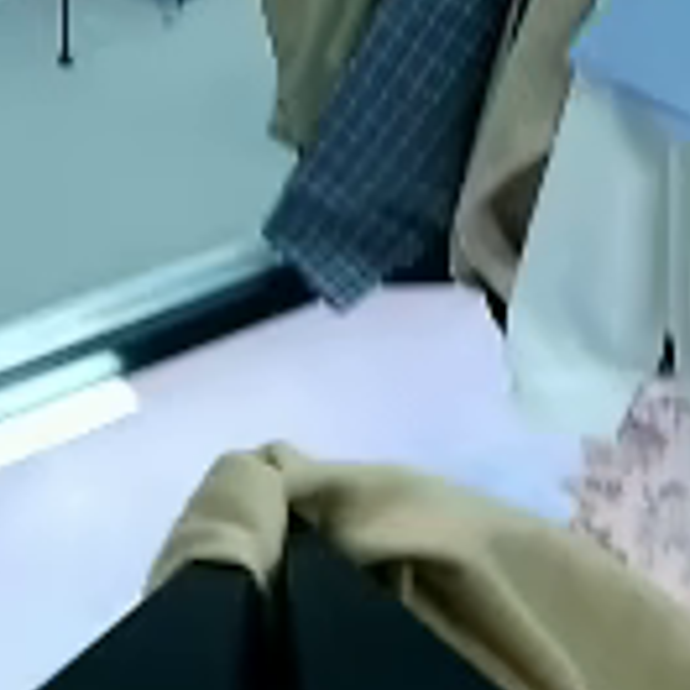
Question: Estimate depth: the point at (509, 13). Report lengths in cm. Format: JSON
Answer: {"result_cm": 85.2}

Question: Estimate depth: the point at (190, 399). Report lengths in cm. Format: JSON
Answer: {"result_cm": 100.4}

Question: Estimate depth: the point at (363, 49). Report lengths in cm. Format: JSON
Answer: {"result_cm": 90.7}

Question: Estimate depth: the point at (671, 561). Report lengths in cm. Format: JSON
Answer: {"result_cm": 86.8}

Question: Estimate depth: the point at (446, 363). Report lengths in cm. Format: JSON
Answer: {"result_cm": 104.7}

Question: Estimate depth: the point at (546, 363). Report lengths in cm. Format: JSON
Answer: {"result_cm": 93.0}

